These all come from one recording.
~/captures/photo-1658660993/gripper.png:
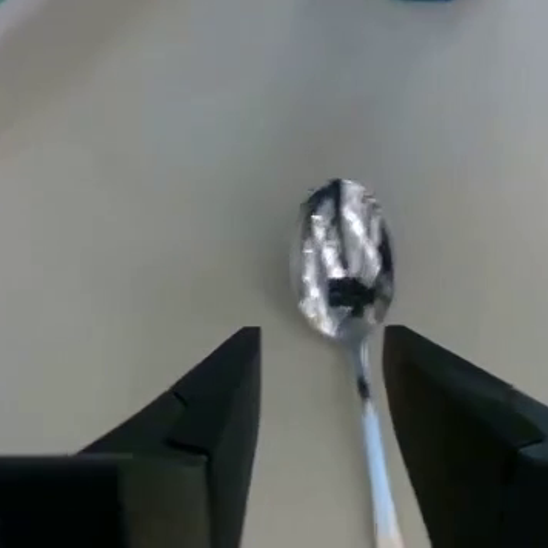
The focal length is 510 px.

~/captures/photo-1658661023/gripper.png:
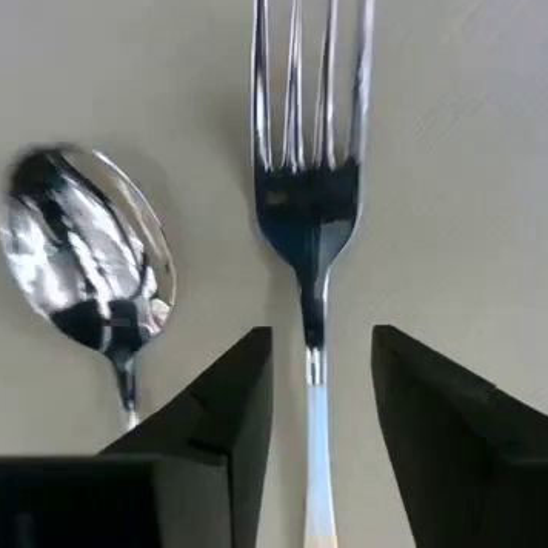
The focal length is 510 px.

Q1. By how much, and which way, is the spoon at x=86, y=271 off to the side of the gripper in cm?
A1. left 5.3 cm

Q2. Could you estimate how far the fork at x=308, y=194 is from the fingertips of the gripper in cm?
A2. 3.6 cm

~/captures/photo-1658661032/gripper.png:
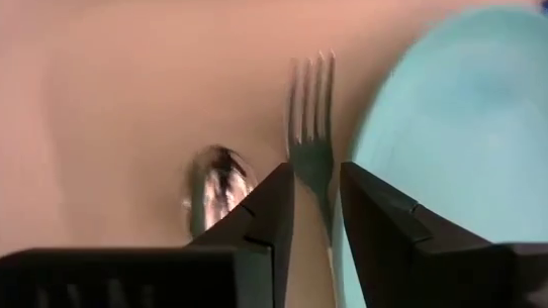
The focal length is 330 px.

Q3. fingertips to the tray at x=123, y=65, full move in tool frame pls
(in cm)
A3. left 8.0 cm; up 3.2 cm; forward 3.8 cm

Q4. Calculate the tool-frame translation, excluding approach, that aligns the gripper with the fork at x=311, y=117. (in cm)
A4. left 0.2 cm; up 0.2 cm

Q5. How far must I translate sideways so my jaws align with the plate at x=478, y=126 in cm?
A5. right 10.5 cm

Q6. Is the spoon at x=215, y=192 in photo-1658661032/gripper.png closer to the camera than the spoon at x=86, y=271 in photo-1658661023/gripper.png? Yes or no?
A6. no

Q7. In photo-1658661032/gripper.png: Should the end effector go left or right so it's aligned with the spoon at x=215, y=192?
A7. left

